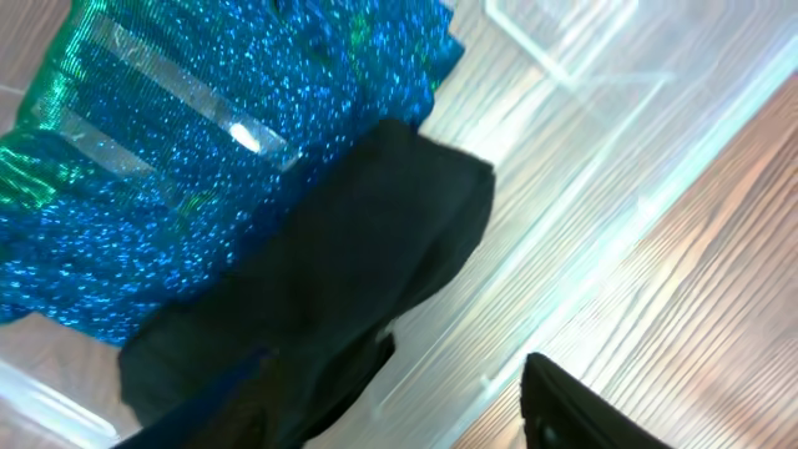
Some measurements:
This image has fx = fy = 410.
Q1. What's the sideways correction so the jaws line up with the blue-green cloth seen at [176, 164] (centimeters)? Count left as positive.
A1. +10.5

Q2. What's the sideways correction so the jaws line up with the black cloth seen at [338, 267] (centimeters)? Use signs: + is left.
A2. +2.6

Q3. Tell me whether the jaws would still fall short of the black cloth seen at [338, 267] once pushed 11 centimeters along their axis.
A3. No.

